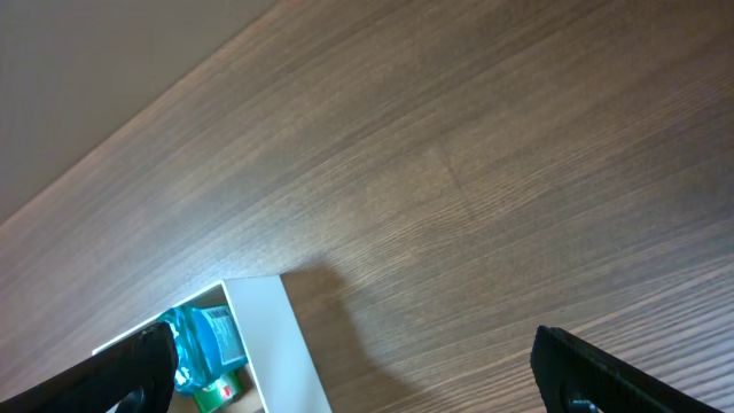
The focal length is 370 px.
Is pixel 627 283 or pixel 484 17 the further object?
pixel 484 17

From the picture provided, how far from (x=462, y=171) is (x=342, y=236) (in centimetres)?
14.9

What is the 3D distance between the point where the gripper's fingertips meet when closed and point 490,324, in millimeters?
302

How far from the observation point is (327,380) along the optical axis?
40.6 centimetres

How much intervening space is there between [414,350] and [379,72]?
1.012 feet

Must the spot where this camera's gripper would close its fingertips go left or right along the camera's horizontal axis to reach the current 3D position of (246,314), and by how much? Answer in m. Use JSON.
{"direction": "left", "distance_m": 0.114}

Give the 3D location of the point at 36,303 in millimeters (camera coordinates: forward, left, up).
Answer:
(580, 515, -155)

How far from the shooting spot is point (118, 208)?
21.46 inches

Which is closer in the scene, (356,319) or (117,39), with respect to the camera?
(356,319)

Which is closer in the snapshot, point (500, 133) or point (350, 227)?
point (500, 133)

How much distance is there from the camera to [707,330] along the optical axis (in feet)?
0.997

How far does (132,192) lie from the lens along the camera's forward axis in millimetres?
539

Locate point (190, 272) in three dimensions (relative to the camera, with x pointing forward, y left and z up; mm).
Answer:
(486, 226, -88)

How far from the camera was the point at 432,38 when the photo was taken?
41.5cm

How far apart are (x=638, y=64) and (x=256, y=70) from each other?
428 millimetres

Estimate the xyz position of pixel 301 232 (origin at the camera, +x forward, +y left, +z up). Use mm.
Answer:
(439, 74, -32)

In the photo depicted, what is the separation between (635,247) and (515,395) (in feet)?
0.567

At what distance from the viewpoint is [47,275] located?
57.9cm

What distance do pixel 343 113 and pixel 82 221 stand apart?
45.0 cm

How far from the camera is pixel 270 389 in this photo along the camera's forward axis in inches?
13.15

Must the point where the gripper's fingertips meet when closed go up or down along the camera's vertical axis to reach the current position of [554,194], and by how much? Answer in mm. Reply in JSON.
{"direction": "up", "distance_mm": 45}

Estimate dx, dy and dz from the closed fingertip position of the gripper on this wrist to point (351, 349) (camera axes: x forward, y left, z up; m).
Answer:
(0.307, 0.013, -0.121)

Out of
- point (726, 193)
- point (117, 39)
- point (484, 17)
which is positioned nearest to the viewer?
point (726, 193)

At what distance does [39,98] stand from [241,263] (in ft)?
1.084

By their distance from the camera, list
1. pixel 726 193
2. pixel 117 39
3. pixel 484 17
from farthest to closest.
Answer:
pixel 117 39 → pixel 484 17 → pixel 726 193

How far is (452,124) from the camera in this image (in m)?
0.396

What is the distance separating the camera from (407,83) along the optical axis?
41.8cm
